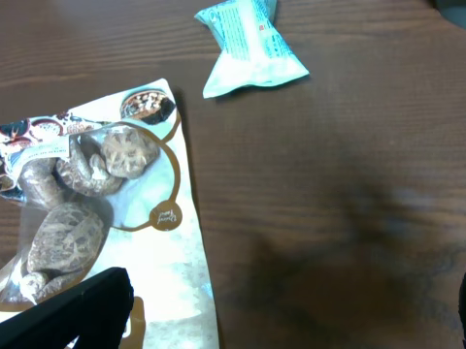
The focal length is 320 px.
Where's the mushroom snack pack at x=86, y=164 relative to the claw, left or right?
left
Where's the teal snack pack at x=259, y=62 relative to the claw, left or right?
left
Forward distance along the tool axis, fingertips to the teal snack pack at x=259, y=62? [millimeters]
~199 millimeters
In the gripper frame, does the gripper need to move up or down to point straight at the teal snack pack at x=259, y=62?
up
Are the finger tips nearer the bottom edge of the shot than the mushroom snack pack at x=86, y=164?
yes
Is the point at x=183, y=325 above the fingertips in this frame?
no
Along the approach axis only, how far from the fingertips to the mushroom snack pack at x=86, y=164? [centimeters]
~13.3 centimeters
